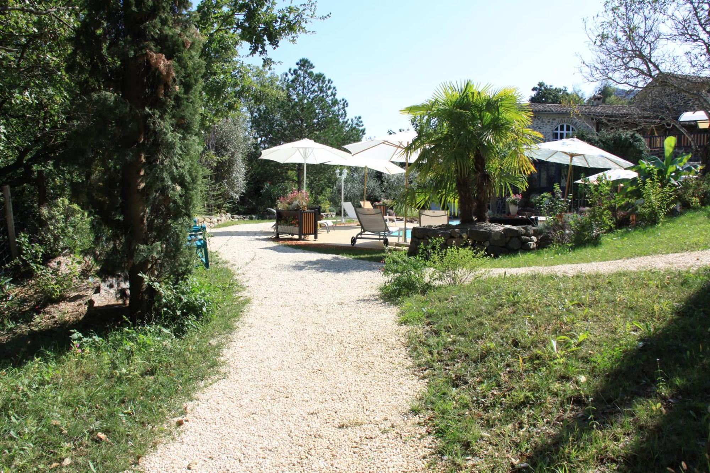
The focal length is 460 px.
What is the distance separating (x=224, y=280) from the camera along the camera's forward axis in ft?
22.3

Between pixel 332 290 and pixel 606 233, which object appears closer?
pixel 332 290

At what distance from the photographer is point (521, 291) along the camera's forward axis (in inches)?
179

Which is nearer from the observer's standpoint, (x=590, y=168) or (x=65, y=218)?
(x=65, y=218)

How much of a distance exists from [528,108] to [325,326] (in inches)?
253

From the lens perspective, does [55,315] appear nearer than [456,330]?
No

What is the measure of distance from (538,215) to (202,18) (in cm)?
1407

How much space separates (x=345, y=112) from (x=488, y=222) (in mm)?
19415

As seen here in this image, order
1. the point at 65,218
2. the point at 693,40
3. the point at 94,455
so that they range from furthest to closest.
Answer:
the point at 693,40, the point at 65,218, the point at 94,455

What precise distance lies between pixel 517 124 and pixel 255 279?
18.6 ft

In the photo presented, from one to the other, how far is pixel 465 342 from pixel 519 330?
432mm

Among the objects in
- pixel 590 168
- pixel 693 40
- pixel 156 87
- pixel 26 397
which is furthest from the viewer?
pixel 590 168

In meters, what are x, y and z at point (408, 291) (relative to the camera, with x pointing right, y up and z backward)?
(0.68, -0.69, -5.78)

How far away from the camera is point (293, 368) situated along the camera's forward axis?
13.0 ft

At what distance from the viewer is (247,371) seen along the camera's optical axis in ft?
12.9

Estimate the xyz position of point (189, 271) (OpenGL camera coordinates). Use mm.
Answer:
(-1960, -415, -5434)

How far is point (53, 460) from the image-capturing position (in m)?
2.75

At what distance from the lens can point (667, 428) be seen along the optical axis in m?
2.27

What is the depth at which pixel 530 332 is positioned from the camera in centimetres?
359

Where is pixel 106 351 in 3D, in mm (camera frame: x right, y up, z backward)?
(-2326, -1073, -4305)

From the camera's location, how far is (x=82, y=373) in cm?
388

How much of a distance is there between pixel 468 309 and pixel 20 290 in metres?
6.89

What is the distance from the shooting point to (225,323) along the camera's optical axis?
5055mm
